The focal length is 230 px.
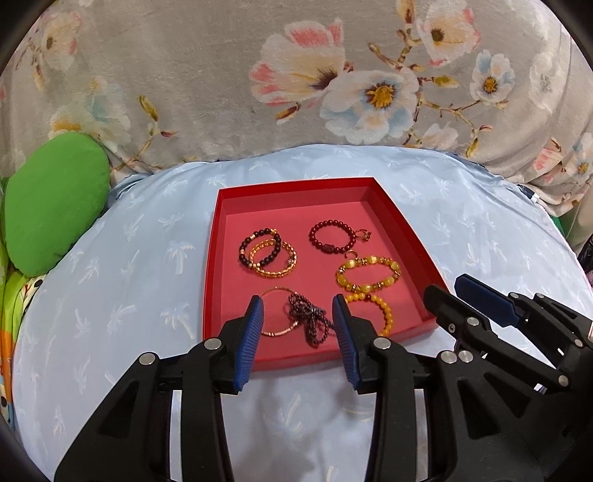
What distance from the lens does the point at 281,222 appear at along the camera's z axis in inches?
13.05

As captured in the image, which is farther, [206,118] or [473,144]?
[473,144]

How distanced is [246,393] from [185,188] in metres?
0.345

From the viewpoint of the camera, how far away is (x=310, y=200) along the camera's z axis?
1.147 feet

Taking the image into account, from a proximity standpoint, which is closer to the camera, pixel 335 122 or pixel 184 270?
pixel 184 270

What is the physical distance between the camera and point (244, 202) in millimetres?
332

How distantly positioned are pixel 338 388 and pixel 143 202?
1.371 ft

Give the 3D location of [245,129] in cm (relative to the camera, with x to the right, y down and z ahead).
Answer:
(-10.7, -23.3, 42.7)

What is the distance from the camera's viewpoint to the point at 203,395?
0.051 m

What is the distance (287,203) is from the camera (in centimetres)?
34.7

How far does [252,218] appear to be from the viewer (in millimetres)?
336

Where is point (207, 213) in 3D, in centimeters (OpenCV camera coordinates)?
(-14.0, -4.3, 33.6)

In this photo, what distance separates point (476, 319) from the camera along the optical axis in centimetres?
7.9

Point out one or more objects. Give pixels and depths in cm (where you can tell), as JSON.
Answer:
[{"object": "tangled dark strand", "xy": [309, 321]}, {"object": "grey floral blanket", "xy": [297, 74], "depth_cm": 33.6}, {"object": "dark red bead bracelet", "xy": [332, 237]}, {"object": "blue cloth", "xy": [111, 297], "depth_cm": 22.7}, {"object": "shallow red tray", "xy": [401, 226], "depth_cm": 27.7}, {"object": "green cushion", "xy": [52, 200]}]

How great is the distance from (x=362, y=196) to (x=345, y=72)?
244 mm

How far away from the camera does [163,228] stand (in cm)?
31.2

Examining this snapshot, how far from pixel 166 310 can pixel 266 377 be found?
0.137m

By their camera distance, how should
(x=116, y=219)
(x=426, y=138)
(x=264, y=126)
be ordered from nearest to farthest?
1. (x=116, y=219)
2. (x=264, y=126)
3. (x=426, y=138)
